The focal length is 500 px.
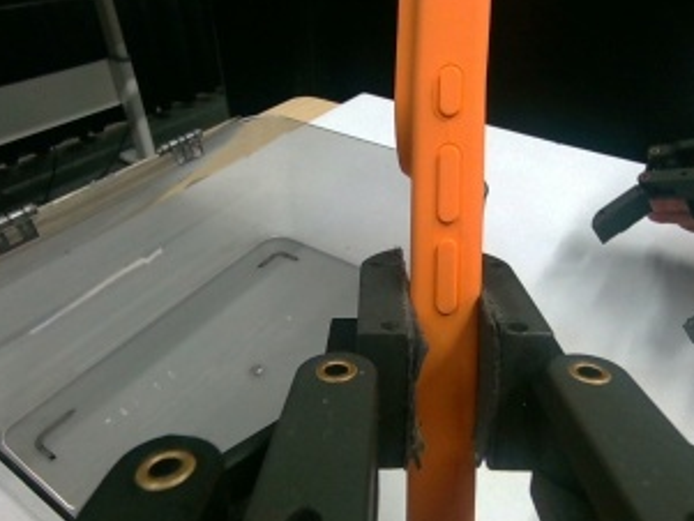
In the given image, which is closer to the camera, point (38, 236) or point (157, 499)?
point (157, 499)

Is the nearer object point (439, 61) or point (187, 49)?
point (439, 61)

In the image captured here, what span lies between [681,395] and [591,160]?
0.954 ft

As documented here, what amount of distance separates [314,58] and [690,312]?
1.273 meters

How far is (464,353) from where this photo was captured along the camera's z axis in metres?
0.085

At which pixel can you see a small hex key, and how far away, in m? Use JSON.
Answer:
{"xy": [40, 441], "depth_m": 0.262}

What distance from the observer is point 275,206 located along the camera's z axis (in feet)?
1.236

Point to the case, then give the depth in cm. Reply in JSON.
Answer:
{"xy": [441, 213], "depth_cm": 8.3}

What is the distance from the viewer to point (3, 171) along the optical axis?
187.5cm

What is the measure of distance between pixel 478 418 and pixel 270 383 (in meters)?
0.215

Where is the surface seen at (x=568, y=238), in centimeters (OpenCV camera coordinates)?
(17.9, -1.8, 39.1)

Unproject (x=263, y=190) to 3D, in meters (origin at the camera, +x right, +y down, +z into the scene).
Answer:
(-0.059, -0.051, 0.367)

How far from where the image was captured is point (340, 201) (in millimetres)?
343

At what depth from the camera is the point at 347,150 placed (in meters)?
0.316

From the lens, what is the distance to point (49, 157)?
1.958 meters

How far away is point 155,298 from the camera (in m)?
0.341

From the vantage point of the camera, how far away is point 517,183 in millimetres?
459

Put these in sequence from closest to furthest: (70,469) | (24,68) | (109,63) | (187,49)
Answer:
(70,469), (24,68), (109,63), (187,49)

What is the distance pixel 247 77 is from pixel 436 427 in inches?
64.13
